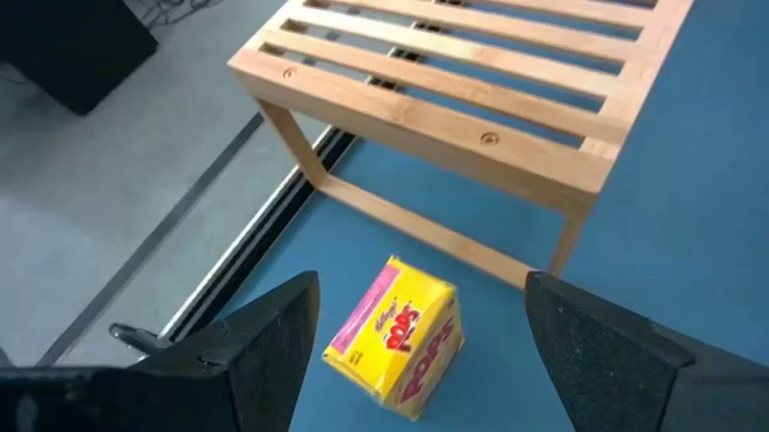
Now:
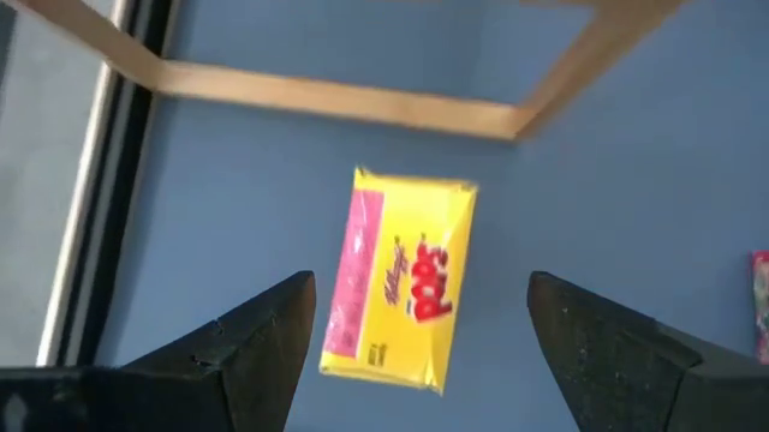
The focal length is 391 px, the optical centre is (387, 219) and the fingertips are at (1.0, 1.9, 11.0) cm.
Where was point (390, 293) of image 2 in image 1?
[378, 325]
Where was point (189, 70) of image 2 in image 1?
[340, 183]
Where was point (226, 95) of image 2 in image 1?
[354, 204]
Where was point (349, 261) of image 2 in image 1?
[365, 300]
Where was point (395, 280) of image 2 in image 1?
[384, 319]
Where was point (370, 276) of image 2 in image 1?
[372, 312]
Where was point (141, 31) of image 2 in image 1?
[324, 155]
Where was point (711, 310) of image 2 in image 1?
out of view
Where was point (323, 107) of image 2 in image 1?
[409, 229]
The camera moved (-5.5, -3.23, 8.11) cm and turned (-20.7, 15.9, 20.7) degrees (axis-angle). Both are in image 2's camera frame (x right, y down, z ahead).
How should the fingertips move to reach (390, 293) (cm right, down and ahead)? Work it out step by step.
Match in image 1: (378, 325)
Lens distortion: small
Corrected for the turn = (378, 325) rotated by (20.7, -15.9, -20.7) degrees = (283, 201)
Disparity in x = 283 - 390 = -107 px
Pixels from centre = 283 - 387 = -104 px
Depth = (focal length · move right - pixels from centre · move ahead) / disparity = (391 · (-5.5) - (-104) · 8.11) / (-107) = (-2150.5 - (-843.44)) / (-107) = -1307.06 / (-107) = 12.2 cm
Right of the camera = (x - centre x) · depth / focal length = (390 - 387) · 12.2 / 391 = 0.1 cm
Down from the camera = (y - centre y) · depth / focal length = (293 - 219) · 12.2 / 391 = 2.3 cm
Offset = (right, down, depth) - fingertips = (0.1, 2.3, 12.2) - (1.0, 1.9, 11.0) = (-0.9, 0.4, 1.2) cm
Would closing now pinch that exact spot? maybe
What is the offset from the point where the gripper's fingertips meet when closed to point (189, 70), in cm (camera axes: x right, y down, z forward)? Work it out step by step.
Match in image 1: (340, 183)
Lens distortion: small, but there's too little parallax to triangulate reliably
Depth by eye ≈ 25.2 cm
Right of the camera ≈ -12.9 cm
Down from the camera ≈ -9.8 cm
Offset = (right, down, depth) - fingertips = (-12.9, -9.8, 25.2) - (1.0, 1.9, 11.0) = (-13.9, -11.7, 14.2) cm
Would closing now pinch that exact spot? no
